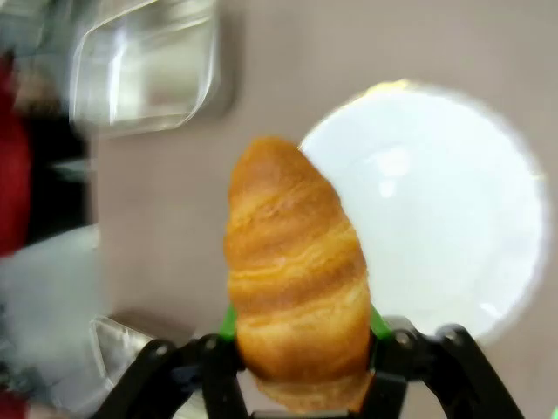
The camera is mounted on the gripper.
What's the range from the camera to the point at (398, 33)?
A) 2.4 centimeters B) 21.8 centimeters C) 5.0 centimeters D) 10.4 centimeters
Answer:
B)
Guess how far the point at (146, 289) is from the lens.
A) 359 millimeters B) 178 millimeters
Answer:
A)
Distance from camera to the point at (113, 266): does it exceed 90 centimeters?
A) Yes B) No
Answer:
B)
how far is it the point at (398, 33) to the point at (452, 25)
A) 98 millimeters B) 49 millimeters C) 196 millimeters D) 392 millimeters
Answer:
B)
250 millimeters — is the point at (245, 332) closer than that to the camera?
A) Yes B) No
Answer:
A)
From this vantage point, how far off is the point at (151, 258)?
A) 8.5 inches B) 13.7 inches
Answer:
B)
